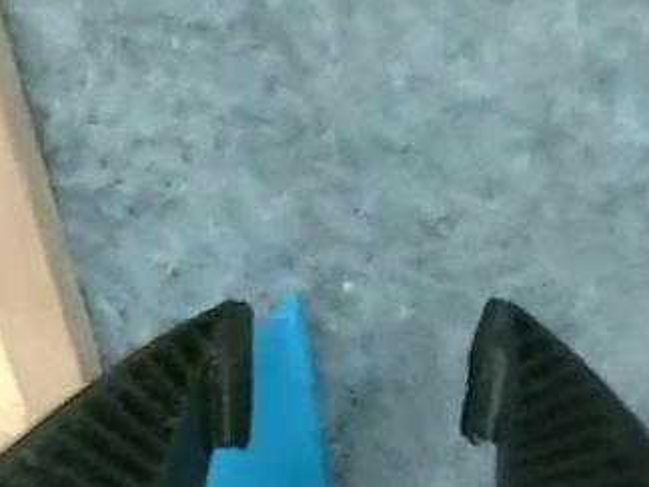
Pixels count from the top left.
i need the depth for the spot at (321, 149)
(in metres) 0.124 metres.
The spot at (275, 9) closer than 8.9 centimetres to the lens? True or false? False.
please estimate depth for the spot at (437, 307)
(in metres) 0.136 metres.
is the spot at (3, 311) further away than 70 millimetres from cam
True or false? True.
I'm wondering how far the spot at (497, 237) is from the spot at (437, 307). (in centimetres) 1.4 centimetres.
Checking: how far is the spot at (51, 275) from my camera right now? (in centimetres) 12.4 centimetres.
